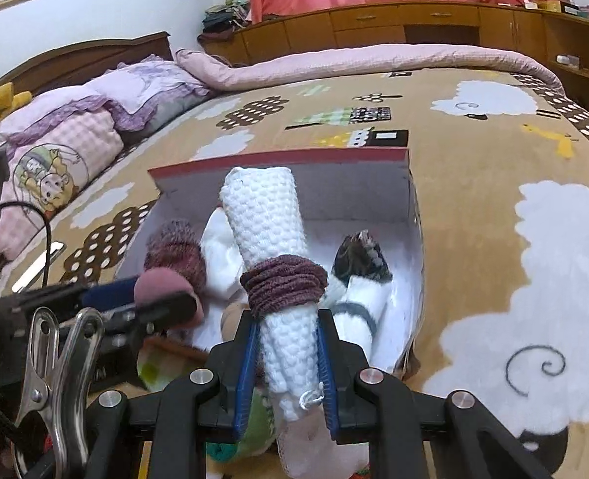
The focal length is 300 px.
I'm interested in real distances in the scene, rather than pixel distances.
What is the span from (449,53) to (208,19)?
221.8 centimetres

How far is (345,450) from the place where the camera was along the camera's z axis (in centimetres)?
11.1

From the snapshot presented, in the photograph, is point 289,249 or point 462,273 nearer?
point 289,249

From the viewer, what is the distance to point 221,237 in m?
0.283

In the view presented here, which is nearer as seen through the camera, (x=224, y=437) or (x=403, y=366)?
(x=224, y=437)

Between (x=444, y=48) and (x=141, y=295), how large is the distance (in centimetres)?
123.2

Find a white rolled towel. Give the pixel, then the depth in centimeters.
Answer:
(269,226), 11.7 centimeters

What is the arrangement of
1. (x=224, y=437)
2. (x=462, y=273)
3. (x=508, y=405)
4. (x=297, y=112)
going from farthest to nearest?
(x=297, y=112) > (x=462, y=273) > (x=508, y=405) > (x=224, y=437)

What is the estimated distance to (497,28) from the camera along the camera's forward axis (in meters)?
1.379

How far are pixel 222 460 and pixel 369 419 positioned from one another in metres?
0.135

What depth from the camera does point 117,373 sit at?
0.334 ft

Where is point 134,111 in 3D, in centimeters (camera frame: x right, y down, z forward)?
(-58.3, -47.0, 92.5)

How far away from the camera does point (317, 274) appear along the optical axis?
113 millimetres

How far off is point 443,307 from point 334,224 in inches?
5.38

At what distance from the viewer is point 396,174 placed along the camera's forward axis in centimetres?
23.5

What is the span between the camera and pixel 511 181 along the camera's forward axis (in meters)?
0.315

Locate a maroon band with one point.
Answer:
(284, 283)

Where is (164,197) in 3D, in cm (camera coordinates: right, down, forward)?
(-15.5, -5.1, 33.6)

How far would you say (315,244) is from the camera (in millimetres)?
294
